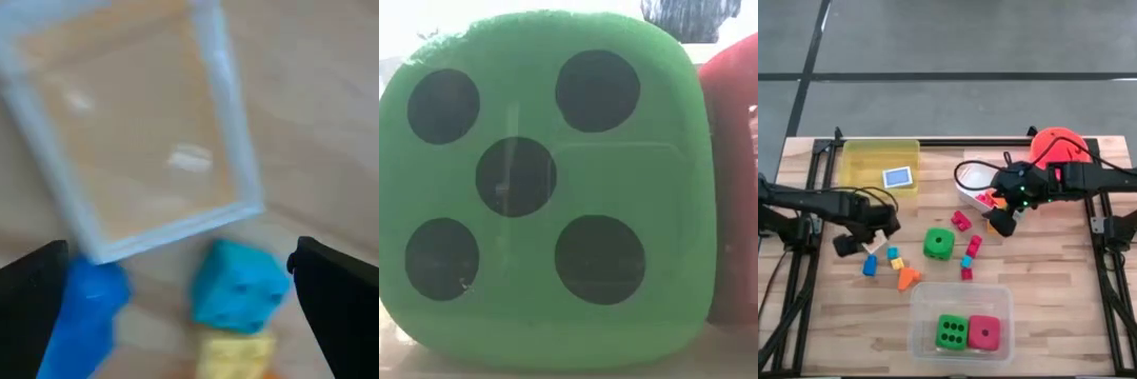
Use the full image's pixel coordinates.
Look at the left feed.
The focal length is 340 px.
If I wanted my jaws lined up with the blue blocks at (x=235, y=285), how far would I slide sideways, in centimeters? 2.5 cm right.
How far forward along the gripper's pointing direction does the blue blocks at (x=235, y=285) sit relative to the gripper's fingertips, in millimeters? Approx. 19 mm.
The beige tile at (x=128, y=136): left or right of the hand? Left.
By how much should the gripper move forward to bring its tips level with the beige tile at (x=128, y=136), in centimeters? Approx. 1.3 cm.
